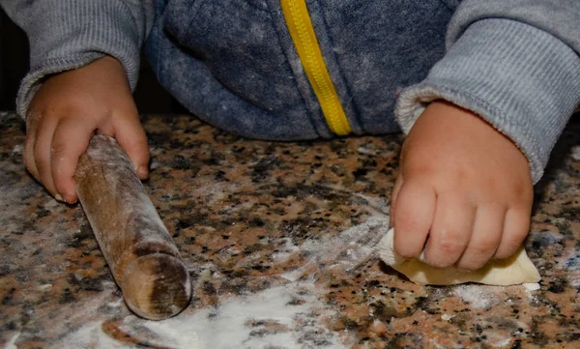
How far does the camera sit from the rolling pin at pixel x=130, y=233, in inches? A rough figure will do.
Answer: Depth: 25 inches.
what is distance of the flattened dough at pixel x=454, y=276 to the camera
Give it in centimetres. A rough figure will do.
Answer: Somewhere near 67 centimetres.
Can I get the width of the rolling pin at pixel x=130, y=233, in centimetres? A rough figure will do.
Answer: The rolling pin at pixel x=130, y=233: about 3 centimetres.
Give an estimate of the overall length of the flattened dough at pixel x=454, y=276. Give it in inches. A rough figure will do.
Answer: Best guess, 3 inches.
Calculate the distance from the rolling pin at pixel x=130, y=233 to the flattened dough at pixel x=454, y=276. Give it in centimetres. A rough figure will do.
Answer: About 17 centimetres, straight-line.
